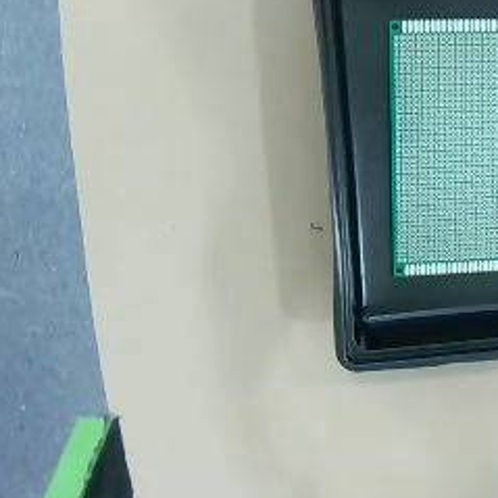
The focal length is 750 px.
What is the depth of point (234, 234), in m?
0.349
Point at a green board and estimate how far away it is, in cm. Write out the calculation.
Location: (476, 82)
Edges: (476, 19), (476, 271)
Span in pixels = 271 - 19 = 252 px
Real span ≈ 11.8 cm
Distance from the camera = focal length * real span / span in pixels = 750 * 11.8 / 252 = 35.1 cm
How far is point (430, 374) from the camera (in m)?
0.370
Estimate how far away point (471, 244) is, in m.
0.350
